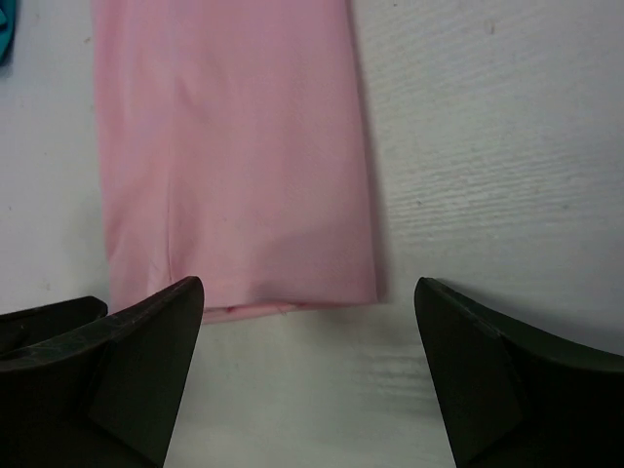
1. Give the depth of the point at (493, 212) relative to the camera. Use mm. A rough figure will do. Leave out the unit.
134
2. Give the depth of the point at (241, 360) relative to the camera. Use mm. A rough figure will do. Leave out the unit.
211
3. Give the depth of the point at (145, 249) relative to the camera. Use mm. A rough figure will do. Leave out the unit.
265
